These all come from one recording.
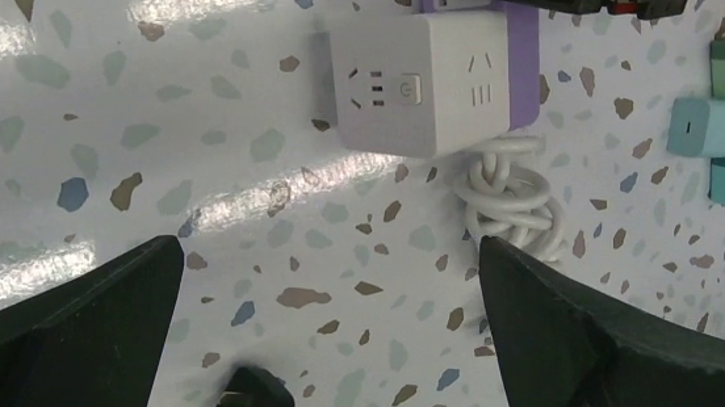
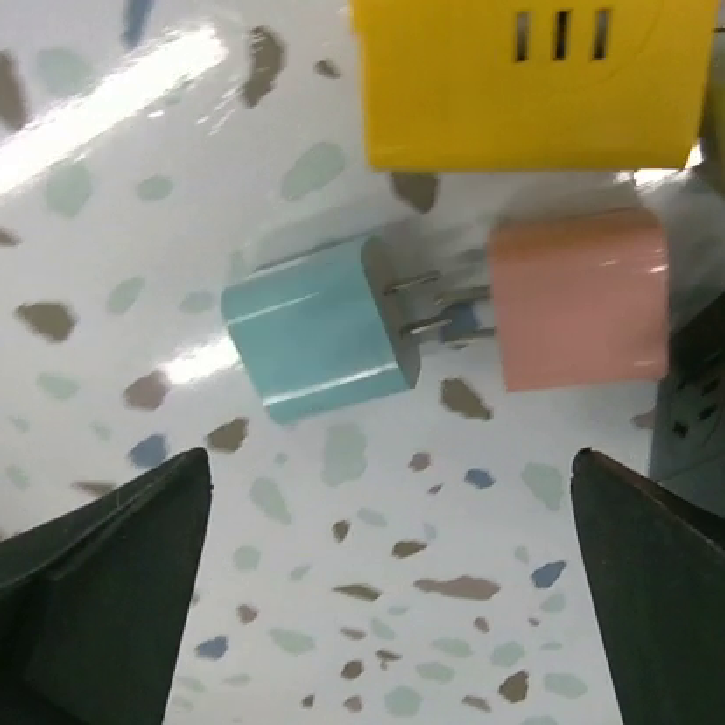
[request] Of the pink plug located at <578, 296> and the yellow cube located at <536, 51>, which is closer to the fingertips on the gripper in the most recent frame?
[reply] the pink plug
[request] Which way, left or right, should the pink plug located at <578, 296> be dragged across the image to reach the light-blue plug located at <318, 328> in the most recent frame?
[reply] left
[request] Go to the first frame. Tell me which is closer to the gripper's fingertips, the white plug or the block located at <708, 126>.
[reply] the white plug
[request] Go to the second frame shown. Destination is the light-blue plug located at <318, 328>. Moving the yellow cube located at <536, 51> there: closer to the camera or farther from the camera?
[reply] farther
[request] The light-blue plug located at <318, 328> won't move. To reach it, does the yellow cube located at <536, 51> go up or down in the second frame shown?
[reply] down
